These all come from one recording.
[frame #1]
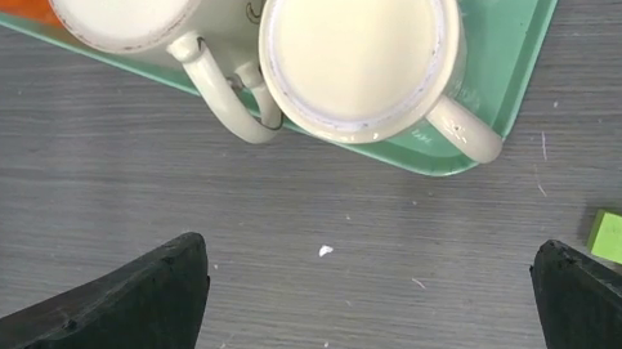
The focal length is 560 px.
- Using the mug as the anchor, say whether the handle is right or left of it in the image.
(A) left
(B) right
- B
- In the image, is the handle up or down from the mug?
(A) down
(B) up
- A
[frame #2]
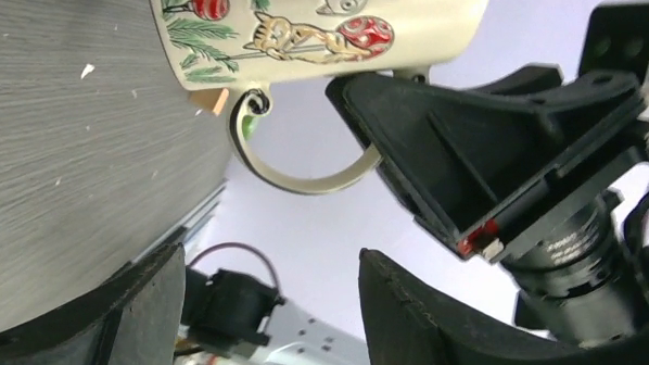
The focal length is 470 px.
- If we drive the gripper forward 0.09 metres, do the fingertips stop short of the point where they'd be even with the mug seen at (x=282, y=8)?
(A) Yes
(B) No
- B
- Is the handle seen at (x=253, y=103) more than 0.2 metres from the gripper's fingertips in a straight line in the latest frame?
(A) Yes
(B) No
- B
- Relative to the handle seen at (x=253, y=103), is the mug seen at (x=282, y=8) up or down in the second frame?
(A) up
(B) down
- A
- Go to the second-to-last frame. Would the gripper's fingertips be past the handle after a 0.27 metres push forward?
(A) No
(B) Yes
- B
